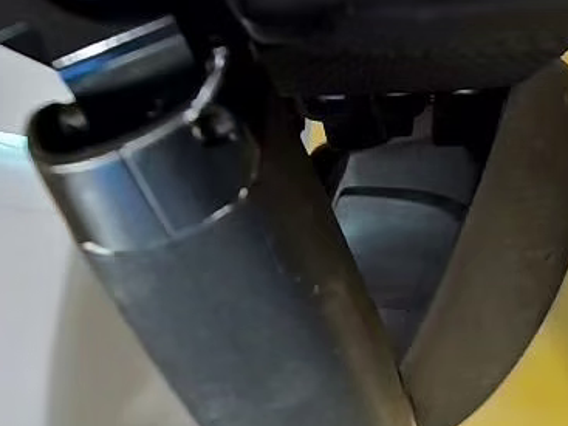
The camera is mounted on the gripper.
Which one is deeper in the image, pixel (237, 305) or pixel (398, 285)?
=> The more distant is pixel (398, 285).
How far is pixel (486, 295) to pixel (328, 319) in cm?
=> About 4.4 centimeters, straight-line.
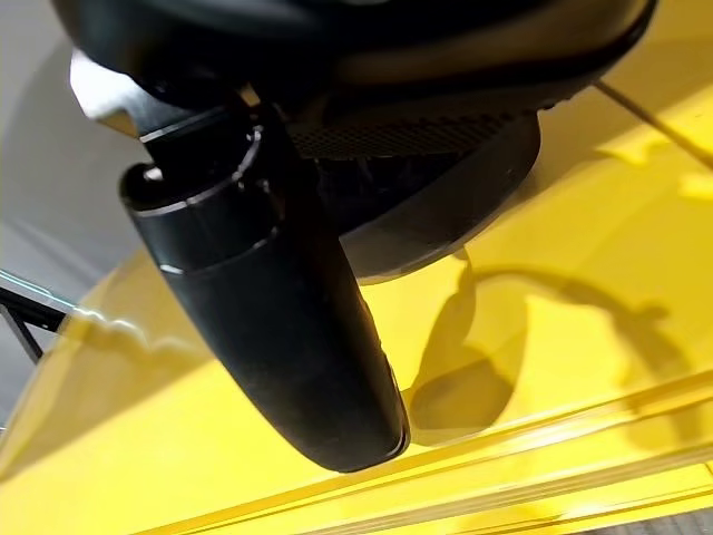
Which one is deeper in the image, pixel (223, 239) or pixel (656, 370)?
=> The more distant is pixel (656, 370).
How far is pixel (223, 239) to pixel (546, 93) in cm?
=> About 5.8 centimeters, straight-line.
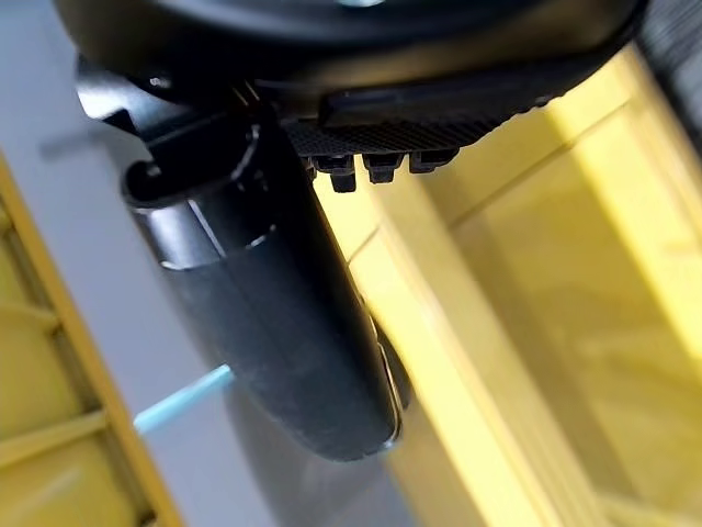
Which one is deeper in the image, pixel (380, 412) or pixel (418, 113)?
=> The more distant is pixel (380, 412).
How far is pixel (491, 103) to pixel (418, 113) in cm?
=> About 1.4 centimeters, straight-line.
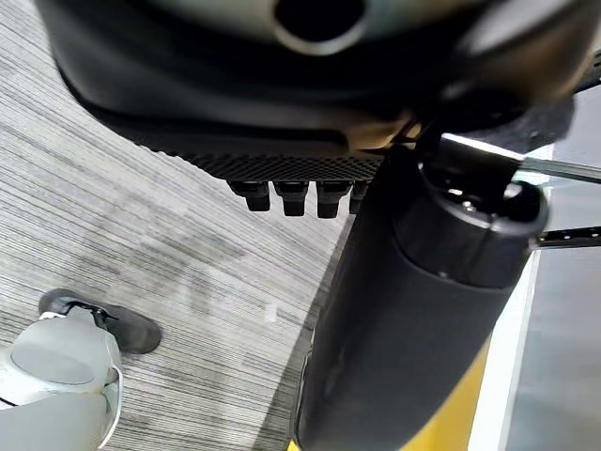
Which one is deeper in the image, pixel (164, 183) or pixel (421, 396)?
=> The more distant is pixel (164, 183).
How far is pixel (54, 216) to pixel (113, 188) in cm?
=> About 9.5 centimeters, straight-line.
